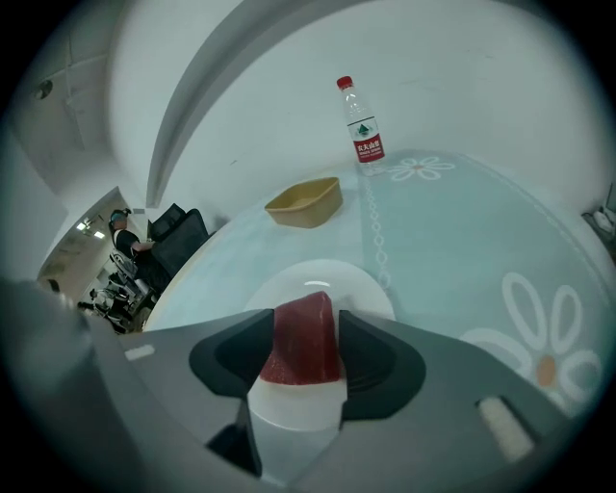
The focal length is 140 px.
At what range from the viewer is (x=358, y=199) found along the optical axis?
25.5 centimetres

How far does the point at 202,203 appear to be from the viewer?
1117 mm

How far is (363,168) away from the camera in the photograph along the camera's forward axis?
314mm

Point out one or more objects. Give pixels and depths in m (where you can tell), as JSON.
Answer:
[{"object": "white plate", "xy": [362, 288], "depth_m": 0.121}, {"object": "water bottle", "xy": [362, 124]}]

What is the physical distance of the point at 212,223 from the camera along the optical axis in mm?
1290

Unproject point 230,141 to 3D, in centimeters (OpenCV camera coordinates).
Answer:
(-42.6, -56.0, 63.9)

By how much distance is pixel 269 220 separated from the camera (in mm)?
375

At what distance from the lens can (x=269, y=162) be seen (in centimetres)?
66.5

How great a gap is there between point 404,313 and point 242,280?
0.23 metres

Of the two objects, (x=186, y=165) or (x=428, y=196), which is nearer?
(x=428, y=196)

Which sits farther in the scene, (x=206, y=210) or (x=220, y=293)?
(x=206, y=210)

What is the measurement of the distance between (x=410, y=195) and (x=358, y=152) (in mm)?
166

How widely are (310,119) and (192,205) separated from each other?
4.603 ft

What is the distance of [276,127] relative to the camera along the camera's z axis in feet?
1.75

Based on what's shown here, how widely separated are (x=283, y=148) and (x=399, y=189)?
577mm

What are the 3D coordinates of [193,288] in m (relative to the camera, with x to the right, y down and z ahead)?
(-0.272, 0.106, 0.284)

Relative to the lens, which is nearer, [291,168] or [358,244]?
[358,244]

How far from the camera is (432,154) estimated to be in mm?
270
